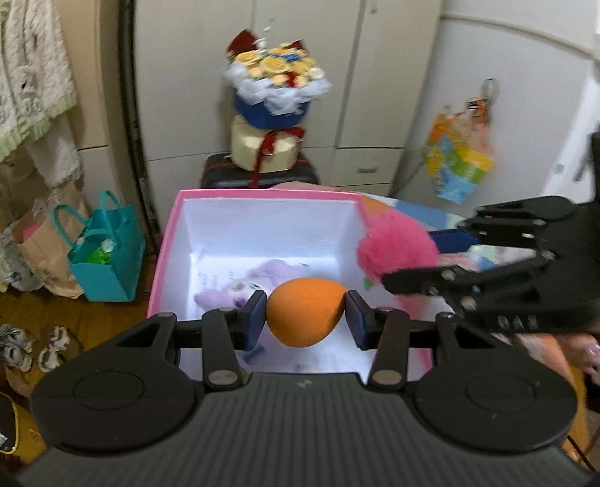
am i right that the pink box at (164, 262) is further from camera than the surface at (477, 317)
Yes.
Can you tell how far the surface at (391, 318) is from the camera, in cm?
9.4 centimeters.
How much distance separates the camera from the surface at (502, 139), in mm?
661 millimeters.
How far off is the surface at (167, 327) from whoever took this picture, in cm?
8.2 centimeters.
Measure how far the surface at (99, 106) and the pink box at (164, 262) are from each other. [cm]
89.4 centimeters.
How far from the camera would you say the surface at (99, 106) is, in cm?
70.8 centimeters.
